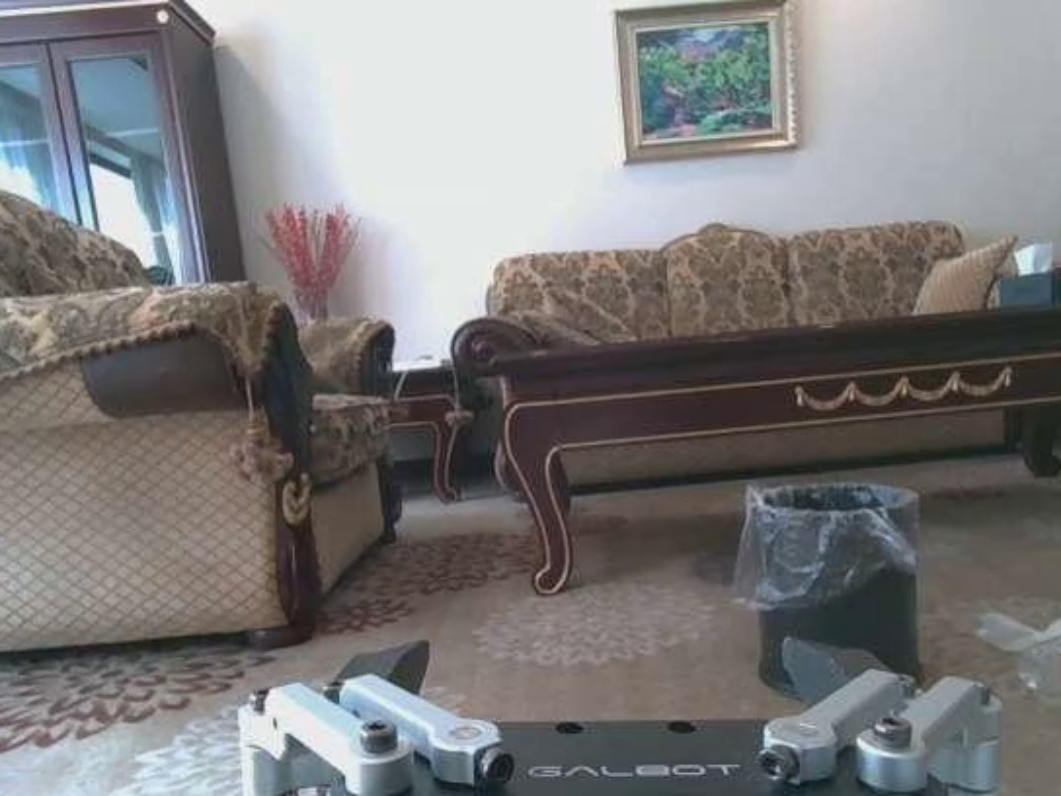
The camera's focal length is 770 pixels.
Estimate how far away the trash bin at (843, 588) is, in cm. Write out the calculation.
Physical size ≈ 23.2 cm
Edge pixels: (736, 590), (915, 587)
Apparent size = √((915 - 736)² + (590 - 587)²) = 179 px
Depth = focal length × physical size / apparent size = 770 × 23.2 / 179 = 99.8 cm
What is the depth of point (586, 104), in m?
3.447
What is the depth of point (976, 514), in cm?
196.7
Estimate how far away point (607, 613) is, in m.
1.477
